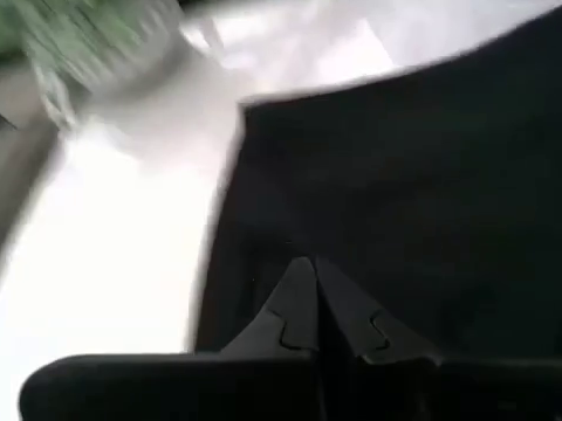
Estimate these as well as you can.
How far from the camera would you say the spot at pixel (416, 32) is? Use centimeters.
22.1
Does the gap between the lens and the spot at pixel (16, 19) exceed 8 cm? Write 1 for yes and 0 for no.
1
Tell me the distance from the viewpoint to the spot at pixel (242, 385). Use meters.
0.035
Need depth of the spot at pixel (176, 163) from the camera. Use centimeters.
21.5
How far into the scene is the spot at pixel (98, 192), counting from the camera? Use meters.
0.225
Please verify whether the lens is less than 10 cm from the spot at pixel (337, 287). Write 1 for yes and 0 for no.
1
